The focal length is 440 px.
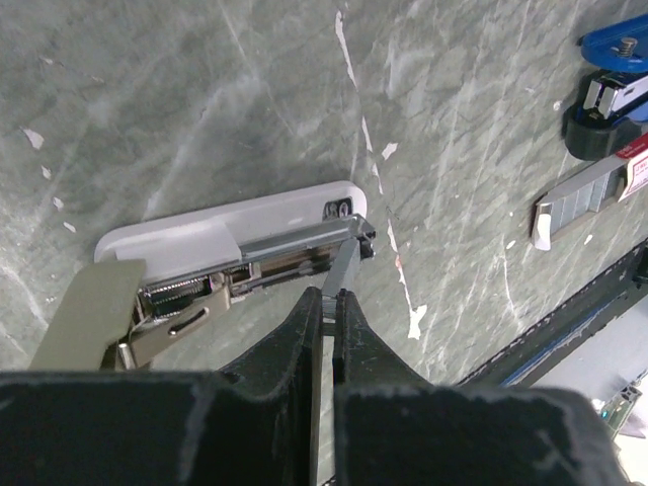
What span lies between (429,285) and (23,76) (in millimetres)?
218

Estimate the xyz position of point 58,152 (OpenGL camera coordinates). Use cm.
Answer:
(-7.8, 2.7, -13.3)

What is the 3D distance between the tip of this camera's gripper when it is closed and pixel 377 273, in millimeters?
90

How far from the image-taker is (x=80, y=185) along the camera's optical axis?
0.141 metres

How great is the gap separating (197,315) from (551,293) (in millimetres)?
328

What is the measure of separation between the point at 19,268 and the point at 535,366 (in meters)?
0.440

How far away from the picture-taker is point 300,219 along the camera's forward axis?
17.7 centimetres

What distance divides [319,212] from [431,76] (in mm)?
75

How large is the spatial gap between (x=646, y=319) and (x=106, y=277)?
683 millimetres

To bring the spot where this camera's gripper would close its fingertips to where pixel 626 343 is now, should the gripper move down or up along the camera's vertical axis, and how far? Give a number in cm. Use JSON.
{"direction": "down", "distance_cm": 12.6}

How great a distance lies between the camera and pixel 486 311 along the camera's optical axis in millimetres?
325

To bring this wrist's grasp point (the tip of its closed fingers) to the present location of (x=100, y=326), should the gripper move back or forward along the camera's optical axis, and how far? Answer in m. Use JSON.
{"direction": "back", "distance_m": 0.032}

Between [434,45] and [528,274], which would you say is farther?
[528,274]

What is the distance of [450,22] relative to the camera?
6.76 inches

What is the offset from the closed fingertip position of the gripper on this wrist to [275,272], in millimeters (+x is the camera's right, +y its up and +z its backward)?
(-21, 7, -14)

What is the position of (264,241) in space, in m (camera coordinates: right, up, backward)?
(-0.022, 0.001, -0.166)

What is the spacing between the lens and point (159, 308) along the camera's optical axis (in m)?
0.142

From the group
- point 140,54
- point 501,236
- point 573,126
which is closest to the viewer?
point 140,54

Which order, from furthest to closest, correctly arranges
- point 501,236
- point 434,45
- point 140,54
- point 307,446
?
point 501,236 > point 434,45 > point 140,54 > point 307,446

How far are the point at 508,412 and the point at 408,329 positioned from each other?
0.844 feet

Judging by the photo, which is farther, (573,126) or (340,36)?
(573,126)

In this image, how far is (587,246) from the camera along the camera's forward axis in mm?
353

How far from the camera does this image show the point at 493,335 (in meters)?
0.353

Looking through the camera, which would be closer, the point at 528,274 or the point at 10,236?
the point at 10,236

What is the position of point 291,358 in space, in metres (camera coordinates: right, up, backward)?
(-0.006, -0.023, -0.087)

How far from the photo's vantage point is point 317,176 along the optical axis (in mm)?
182

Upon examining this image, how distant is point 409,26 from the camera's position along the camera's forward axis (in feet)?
0.539
